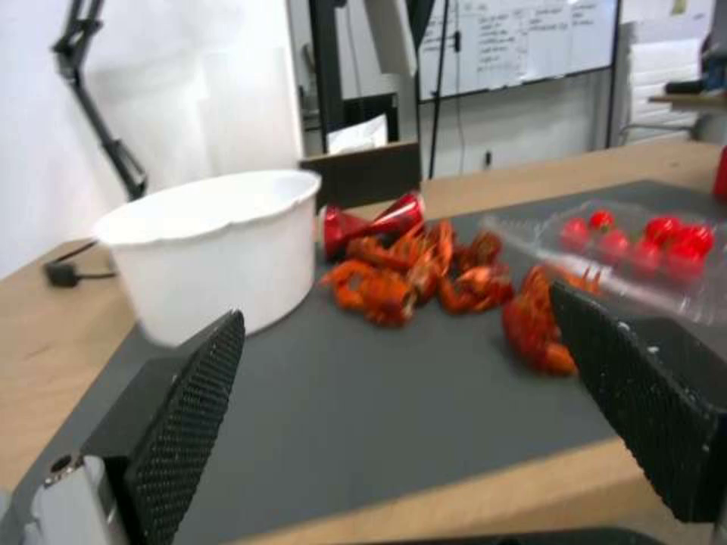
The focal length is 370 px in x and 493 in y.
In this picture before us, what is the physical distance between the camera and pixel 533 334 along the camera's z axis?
0.25m

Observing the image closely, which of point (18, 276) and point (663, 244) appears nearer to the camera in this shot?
point (663, 244)

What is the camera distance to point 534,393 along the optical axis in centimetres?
24.0

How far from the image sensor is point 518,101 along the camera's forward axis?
278.5 cm

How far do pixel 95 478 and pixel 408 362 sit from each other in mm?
238

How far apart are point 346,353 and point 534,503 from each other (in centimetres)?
16.4

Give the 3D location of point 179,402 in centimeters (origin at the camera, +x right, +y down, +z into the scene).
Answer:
(-4.0, 2.1, 8.0)

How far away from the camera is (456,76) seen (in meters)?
2.50

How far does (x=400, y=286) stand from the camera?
0.32 metres

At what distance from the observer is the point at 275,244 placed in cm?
33.2

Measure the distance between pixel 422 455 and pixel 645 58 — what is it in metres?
2.16

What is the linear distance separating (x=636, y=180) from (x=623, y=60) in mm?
2713

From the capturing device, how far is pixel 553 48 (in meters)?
2.53

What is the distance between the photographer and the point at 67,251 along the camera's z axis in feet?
2.26

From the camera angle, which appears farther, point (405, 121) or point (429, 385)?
point (405, 121)

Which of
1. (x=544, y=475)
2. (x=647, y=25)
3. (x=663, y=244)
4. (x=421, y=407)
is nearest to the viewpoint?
(x=544, y=475)

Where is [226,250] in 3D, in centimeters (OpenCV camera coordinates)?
(-11.3, -1.6, 30.6)
